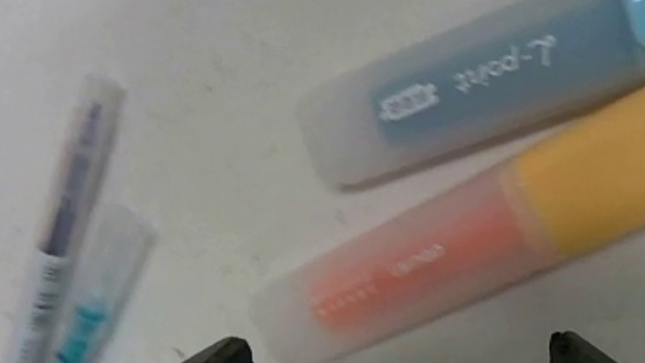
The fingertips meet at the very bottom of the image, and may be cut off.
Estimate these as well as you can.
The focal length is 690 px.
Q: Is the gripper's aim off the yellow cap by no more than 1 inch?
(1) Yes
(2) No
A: 2
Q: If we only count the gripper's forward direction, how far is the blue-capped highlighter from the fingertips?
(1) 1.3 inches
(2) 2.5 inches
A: 1
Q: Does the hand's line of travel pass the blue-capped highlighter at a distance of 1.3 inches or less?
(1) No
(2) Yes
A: 1
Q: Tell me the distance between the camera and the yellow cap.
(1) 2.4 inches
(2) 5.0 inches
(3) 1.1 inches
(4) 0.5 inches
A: 2
